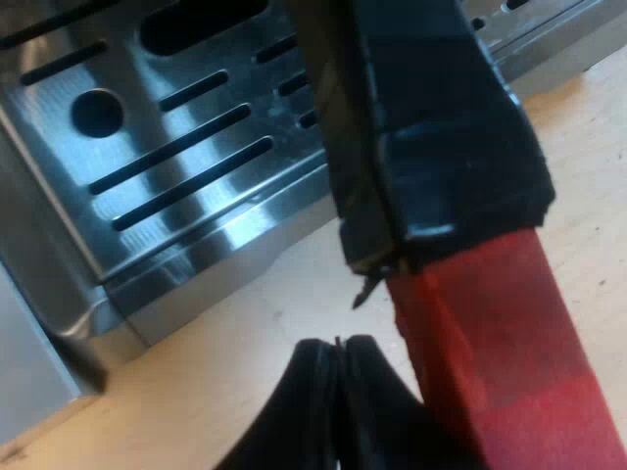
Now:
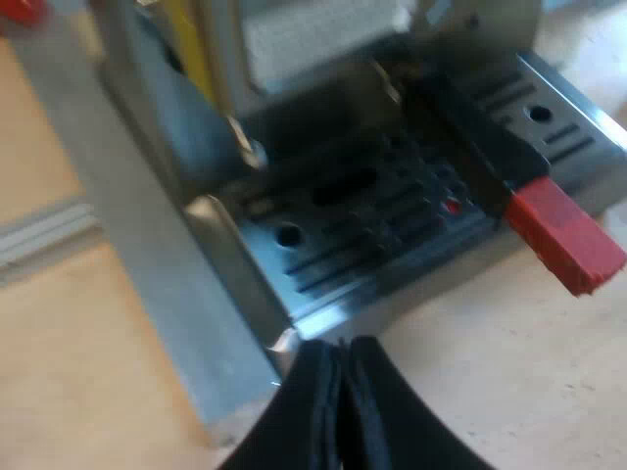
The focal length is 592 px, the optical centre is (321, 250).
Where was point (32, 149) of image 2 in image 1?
out of view
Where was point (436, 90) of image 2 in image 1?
out of view
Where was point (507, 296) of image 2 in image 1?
hidden
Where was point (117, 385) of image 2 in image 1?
out of view
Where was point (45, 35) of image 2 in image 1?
out of view
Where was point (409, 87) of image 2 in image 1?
out of view
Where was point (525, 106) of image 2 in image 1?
out of view
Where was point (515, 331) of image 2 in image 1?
hidden
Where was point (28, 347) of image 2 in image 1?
out of view
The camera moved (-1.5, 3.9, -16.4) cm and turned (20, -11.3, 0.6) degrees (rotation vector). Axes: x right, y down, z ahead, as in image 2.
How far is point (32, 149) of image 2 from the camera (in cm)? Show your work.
Match in image 1: out of view, so can't triangulate
Depth ≈ 50.4 cm
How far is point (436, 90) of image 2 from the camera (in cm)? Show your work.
Match in image 1: out of view, so can't triangulate
Depth ≈ 26.4 cm
